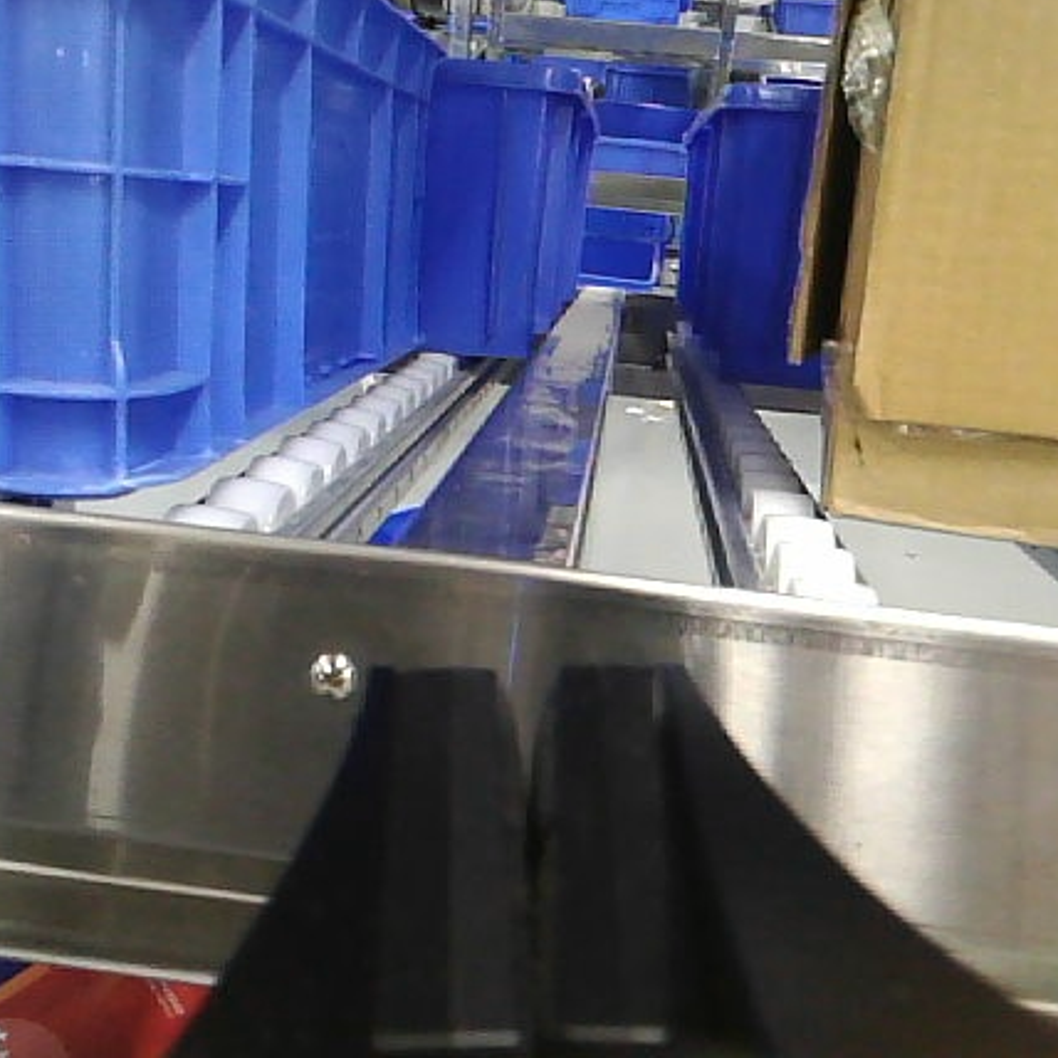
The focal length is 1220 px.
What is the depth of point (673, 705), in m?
0.105
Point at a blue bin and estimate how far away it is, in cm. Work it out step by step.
Location: (750, 179)
Edge pixels: (749, 85), (749, 381)
Size in pixels = 381 - 85 = 296 px
True size ≈ 17.6 cm
Distance = focal length × true size / size in pixels = 1220 × 17.6 / 296 = 72.5 cm
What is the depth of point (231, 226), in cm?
36.2
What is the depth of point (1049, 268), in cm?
38.6
